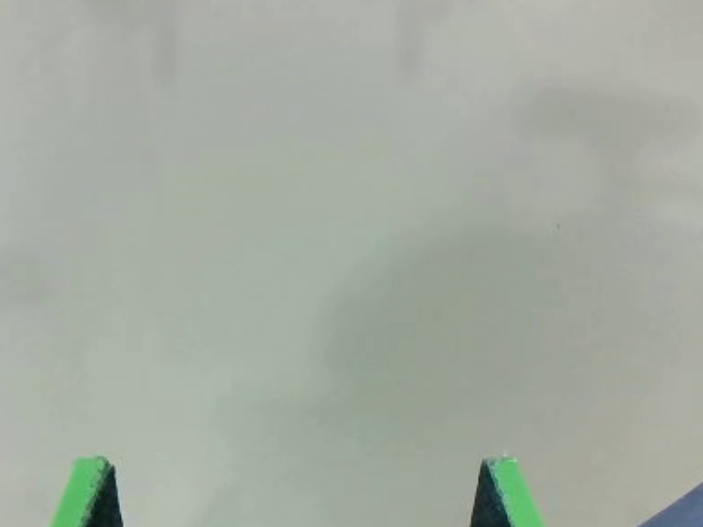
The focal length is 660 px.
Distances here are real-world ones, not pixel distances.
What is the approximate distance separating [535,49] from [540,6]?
20mm

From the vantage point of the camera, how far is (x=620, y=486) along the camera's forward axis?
32.7 centimetres

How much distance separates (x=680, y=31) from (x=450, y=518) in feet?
0.87

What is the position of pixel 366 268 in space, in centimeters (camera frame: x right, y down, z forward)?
(0.7, 0.2, 27.5)

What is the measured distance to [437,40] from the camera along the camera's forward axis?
25.7 cm

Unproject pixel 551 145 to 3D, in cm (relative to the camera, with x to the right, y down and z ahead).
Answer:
(8.8, -5.2, 27.5)

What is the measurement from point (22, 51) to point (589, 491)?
34.8 cm

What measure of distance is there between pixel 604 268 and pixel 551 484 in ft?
0.38

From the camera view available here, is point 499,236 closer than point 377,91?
No

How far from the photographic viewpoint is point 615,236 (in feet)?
0.95

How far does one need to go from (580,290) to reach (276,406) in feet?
0.49

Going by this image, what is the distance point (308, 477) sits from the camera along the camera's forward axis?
0.967ft

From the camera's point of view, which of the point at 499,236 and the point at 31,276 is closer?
the point at 31,276

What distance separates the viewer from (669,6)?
26.7 centimetres

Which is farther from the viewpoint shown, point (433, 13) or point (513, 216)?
point (513, 216)

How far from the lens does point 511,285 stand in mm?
287

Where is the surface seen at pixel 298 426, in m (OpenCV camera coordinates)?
(-0.024, 0.073, 0.288)

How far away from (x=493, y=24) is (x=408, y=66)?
0.137 ft

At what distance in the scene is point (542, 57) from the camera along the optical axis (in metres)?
0.27

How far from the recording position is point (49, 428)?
10.61 inches

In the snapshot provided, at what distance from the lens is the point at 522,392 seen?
0.30 meters
